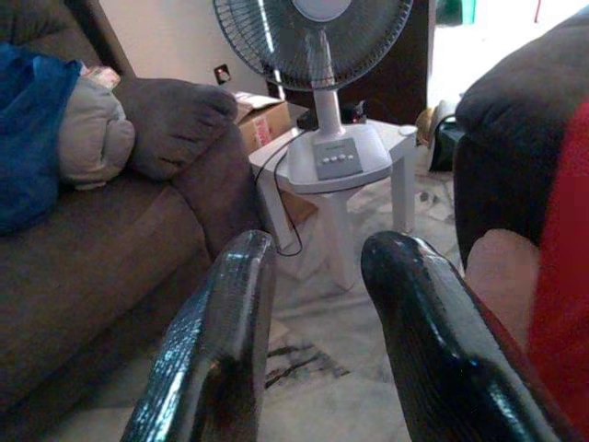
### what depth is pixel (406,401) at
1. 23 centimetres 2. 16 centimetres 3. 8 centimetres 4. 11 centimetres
3

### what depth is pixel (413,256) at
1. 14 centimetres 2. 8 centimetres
2

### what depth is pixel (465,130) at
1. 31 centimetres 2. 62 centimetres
2

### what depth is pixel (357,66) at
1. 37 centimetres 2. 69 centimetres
2

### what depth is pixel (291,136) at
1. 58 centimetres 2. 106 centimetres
2

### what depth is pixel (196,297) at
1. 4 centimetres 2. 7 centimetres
2

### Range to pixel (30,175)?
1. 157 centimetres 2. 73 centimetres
2

